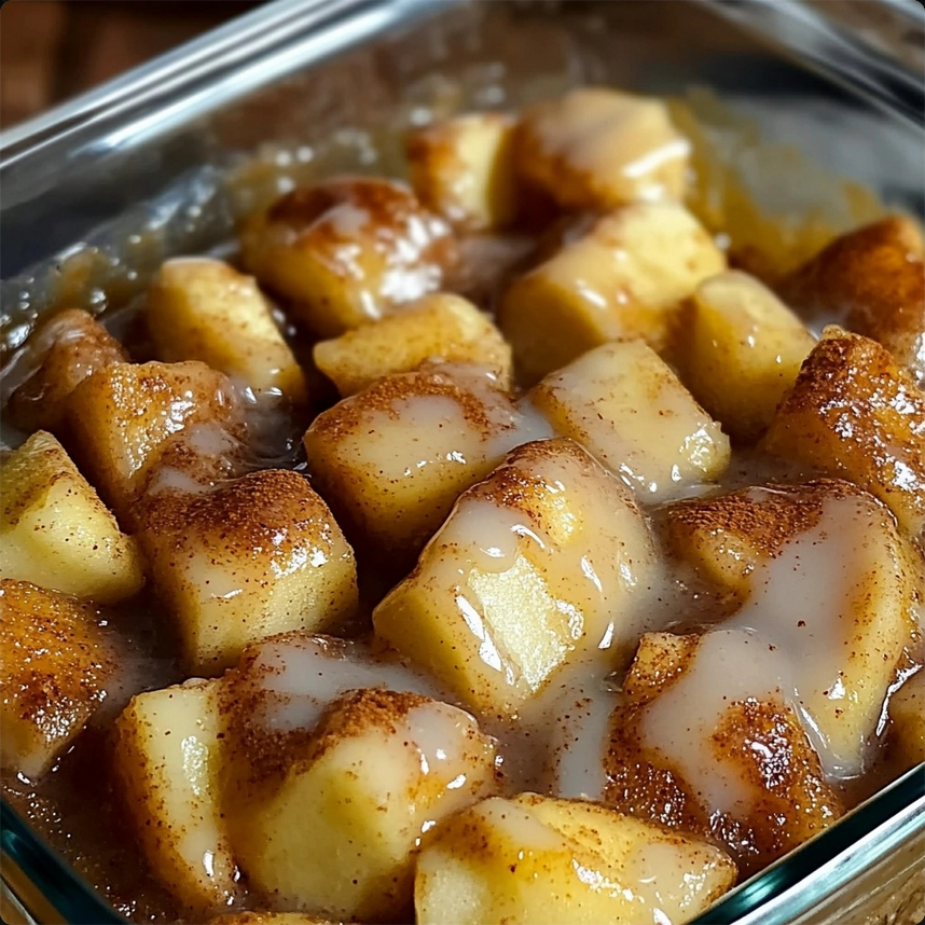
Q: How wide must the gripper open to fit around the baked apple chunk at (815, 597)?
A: 0.027 m
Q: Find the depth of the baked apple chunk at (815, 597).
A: 0.271 m
